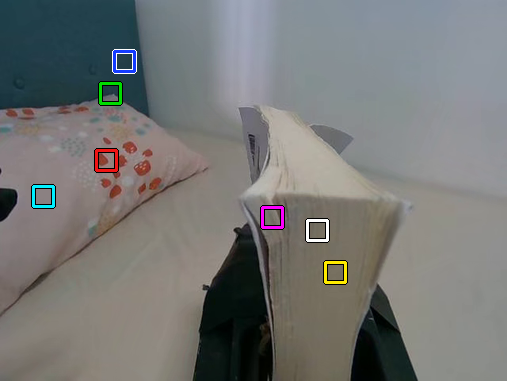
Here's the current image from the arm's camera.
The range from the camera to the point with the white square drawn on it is 0.063 metres.
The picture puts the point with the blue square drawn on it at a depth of 1.018 metres.
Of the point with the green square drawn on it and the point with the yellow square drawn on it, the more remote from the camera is the point with the green square drawn on it.
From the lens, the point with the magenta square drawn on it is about 0.062 metres away.
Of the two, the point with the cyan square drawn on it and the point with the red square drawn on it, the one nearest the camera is the point with the cyan square drawn on it.
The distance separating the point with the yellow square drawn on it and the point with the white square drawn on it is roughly 0.009 metres.
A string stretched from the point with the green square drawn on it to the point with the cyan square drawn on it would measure 0.514 metres.
